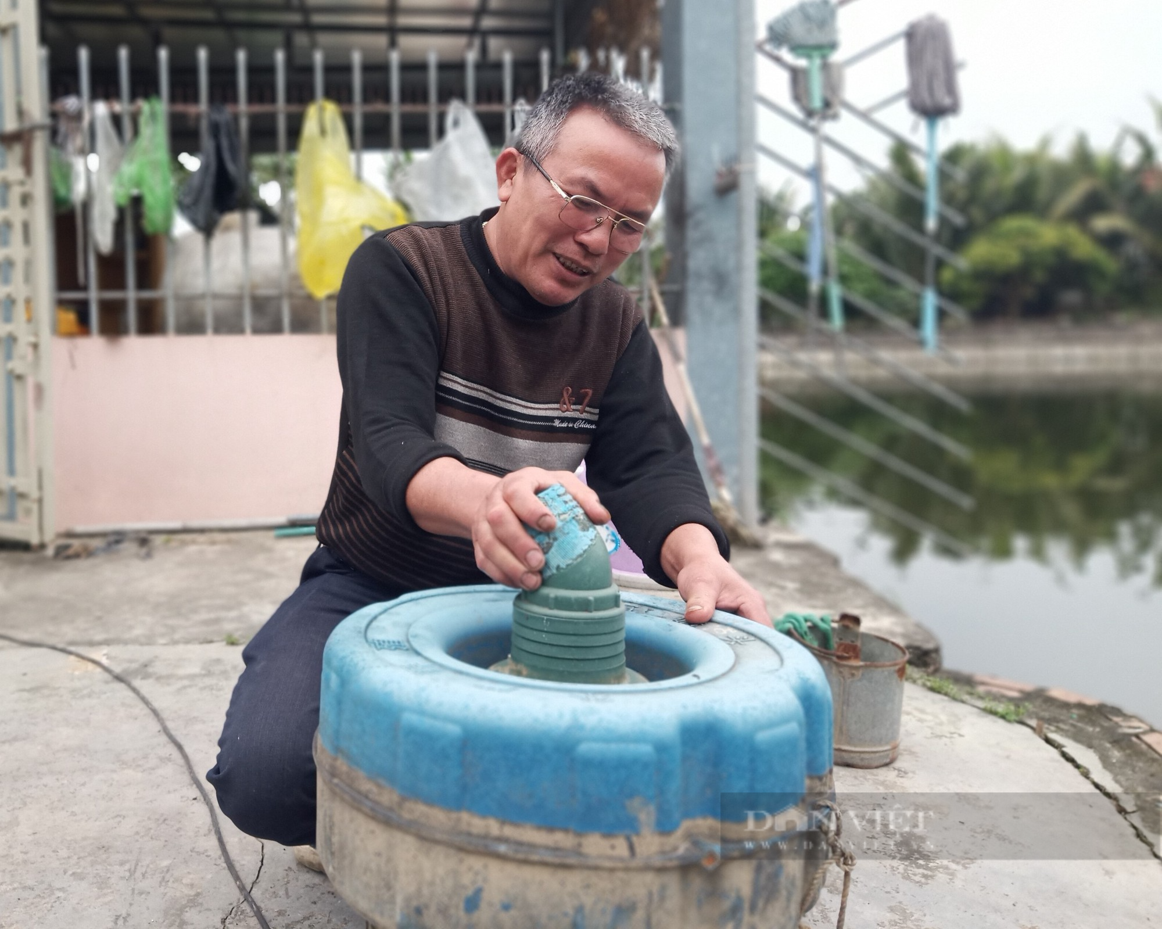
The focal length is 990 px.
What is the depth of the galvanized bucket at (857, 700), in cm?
245.3
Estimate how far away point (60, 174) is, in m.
4.895
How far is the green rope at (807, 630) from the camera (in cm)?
267.6
